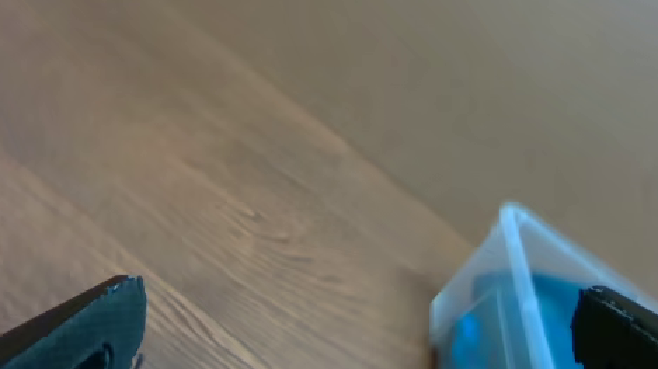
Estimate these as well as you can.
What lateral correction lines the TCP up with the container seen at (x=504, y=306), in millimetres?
Right: 111 millimetres.
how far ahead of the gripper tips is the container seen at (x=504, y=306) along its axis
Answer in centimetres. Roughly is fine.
~19 centimetres.
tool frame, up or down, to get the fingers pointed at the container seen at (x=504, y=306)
Down.
